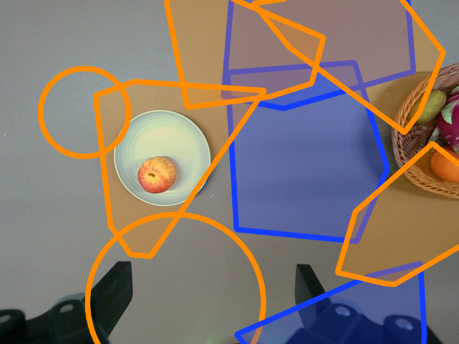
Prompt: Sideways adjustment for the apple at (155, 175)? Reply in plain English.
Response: The side offset from the fingertips to the apple at (155, 175) works out to 13.7 cm left.

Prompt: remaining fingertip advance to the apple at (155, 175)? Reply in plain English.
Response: Moving straight along its axis, the tool tip reaches the level of the apple at (155, 175) after 37.7 cm.

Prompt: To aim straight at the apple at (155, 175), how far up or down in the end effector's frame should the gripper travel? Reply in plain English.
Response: In the gripper's own frame, the apple at (155, 175)'s up/down displacement from the approach line is 2.9 cm up.

